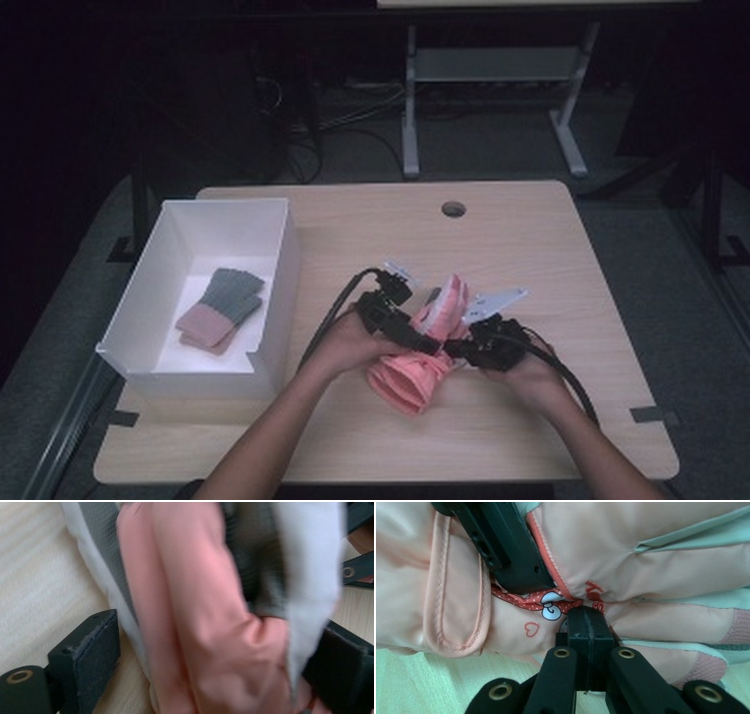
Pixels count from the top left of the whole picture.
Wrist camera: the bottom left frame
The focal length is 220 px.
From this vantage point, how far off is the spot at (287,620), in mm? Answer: I'd say 69 millimeters.
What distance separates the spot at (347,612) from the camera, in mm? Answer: Somewhere near 200 millimeters.
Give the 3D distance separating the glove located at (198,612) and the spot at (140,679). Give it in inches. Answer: Just about 2.5 inches.
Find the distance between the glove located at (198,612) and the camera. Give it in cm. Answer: About 6.8 centimeters from the camera.
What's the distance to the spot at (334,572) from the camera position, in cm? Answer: Looks like 6.8 centimeters.
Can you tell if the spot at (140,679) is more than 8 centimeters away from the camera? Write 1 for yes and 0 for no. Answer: 1
